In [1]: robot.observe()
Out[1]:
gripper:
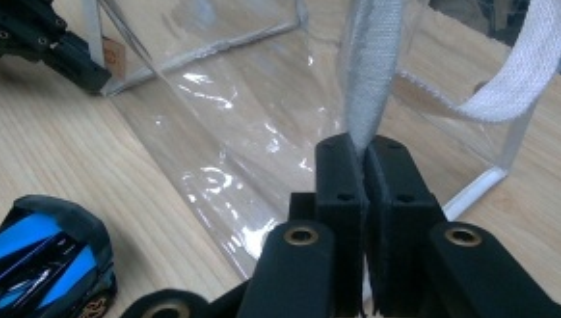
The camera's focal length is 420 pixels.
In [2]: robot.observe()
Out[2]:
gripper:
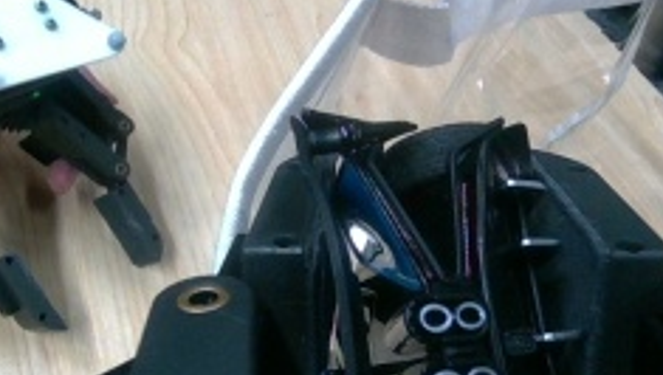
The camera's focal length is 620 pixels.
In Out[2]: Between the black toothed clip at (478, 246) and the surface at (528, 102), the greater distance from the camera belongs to the surface at (528, 102).
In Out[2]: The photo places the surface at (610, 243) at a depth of 74 mm.
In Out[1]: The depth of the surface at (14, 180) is 279 mm.
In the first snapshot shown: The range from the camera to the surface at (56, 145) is 301 mm.
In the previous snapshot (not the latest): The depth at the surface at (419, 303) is 79 mm.
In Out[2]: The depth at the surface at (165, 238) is 327 mm.
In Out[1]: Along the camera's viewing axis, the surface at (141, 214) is 263 mm out.
